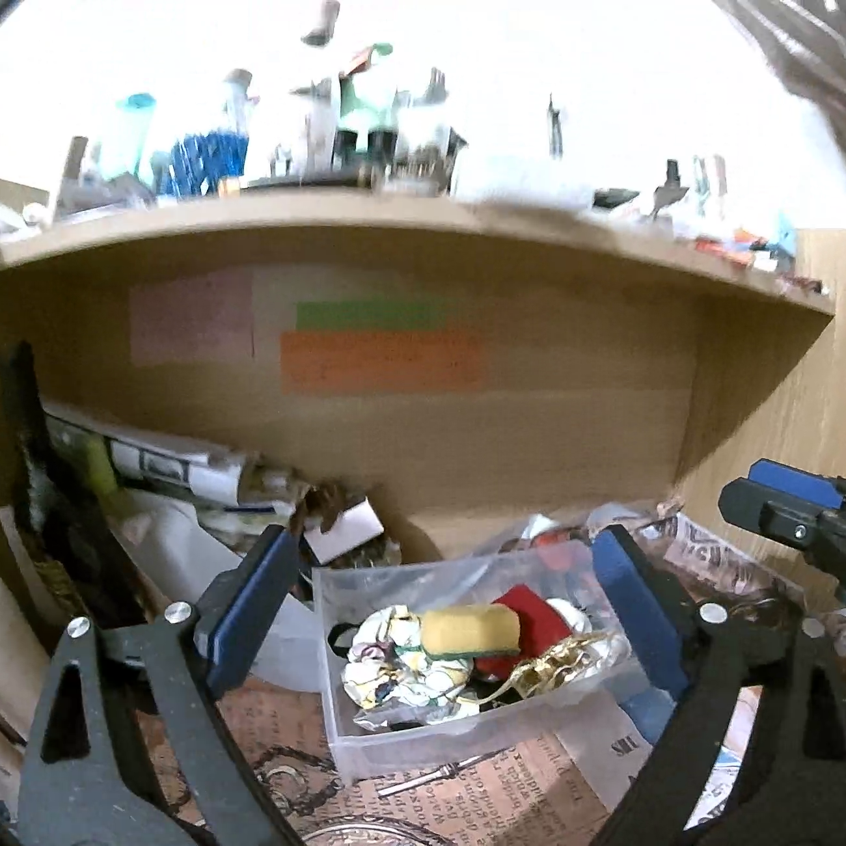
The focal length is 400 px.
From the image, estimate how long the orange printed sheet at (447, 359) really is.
20.8 cm
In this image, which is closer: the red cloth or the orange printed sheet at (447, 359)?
the red cloth
